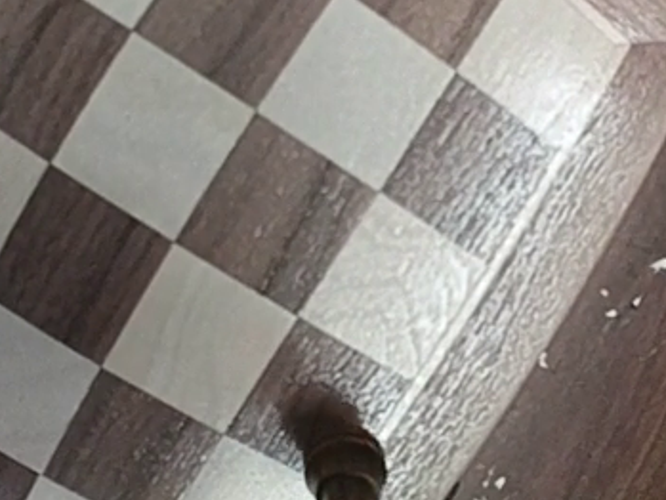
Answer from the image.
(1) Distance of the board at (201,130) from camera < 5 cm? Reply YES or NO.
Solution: NO
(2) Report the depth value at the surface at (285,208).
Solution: approximately 12.8 cm
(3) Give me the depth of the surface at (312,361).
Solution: approximately 13.4 cm
